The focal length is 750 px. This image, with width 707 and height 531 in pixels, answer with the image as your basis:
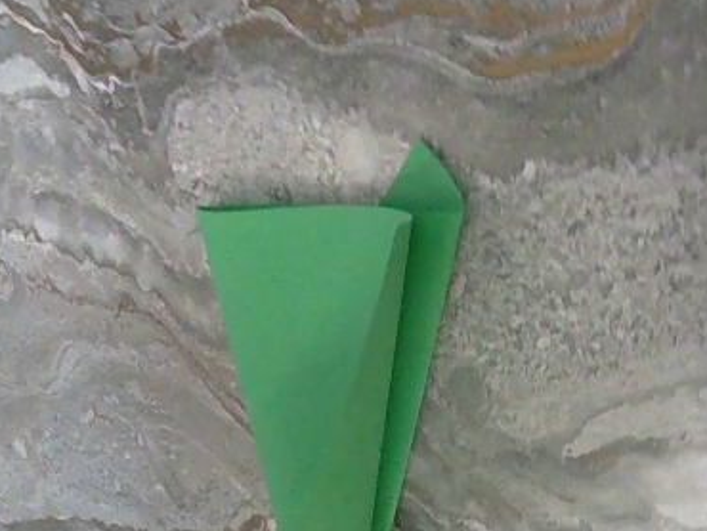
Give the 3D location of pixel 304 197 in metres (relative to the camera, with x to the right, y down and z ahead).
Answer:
(-0.011, -0.015, 0.171)

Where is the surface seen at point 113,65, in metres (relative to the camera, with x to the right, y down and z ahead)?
(-0.063, -0.052, 0.203)

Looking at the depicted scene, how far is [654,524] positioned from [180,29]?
15.0 cm

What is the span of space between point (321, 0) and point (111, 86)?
0.081m

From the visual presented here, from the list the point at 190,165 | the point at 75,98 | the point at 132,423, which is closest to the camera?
the point at 190,165

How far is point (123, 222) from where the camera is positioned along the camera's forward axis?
0.736 ft

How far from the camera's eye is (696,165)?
0.372 feet

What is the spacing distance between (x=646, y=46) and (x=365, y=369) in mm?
85

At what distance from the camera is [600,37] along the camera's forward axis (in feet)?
0.387

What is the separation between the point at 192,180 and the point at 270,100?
39 mm

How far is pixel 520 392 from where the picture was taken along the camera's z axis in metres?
0.148

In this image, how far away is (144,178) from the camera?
211mm

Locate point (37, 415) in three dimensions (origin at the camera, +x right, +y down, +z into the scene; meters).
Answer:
(-0.133, 0.064, 0.315)

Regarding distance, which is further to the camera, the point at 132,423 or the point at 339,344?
the point at 132,423

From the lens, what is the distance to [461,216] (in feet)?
0.472

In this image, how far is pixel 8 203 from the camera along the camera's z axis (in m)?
0.269

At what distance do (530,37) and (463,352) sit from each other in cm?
6.3

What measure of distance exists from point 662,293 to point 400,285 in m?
0.054

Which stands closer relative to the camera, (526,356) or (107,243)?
(526,356)

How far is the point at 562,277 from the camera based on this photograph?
0.441 feet

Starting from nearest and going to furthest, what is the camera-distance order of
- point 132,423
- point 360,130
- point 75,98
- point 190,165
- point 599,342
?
point 599,342, point 360,130, point 190,165, point 75,98, point 132,423

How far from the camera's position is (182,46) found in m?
0.183

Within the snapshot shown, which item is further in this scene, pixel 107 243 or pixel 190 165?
pixel 107 243
